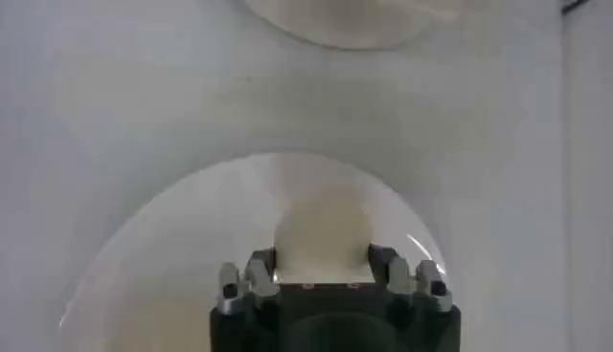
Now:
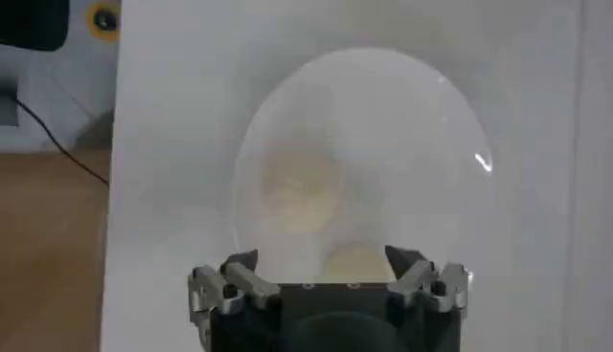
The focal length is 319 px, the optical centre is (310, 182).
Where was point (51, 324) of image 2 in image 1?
out of view
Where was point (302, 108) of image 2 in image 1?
[173, 235]
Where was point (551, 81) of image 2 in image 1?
[526, 162]
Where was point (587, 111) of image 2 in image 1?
[575, 195]
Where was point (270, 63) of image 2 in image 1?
[132, 175]
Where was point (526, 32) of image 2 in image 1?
[490, 103]
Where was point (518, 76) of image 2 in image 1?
[483, 158]
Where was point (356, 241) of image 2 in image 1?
out of view
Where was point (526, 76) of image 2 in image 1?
[493, 157]
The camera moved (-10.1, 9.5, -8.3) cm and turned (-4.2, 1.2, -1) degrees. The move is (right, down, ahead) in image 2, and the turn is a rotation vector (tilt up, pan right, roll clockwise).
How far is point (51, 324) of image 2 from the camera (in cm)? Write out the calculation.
In image 1: out of view, so can't triangulate
Depth by eye ≈ 78.4 cm
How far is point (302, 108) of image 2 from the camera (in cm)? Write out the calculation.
In image 1: (173, 235)
Lens distortion: small
With the camera's turn undone = (173, 235) rotated by (4.2, -1.2, 1) degrees = (166, 209)
Shift in x = 166 - 302 = -136 px
Pixels from centre = 166 - 310 = -144 px
Depth = (focal length * move right - pixels from centre * move ahead) / shift = (319 * (-10.1) - (-144) * (-8.3)) / (-136) = (-3221.9 - 1195.2) / (-136) = -4417.1 / (-136) = 32.5 cm
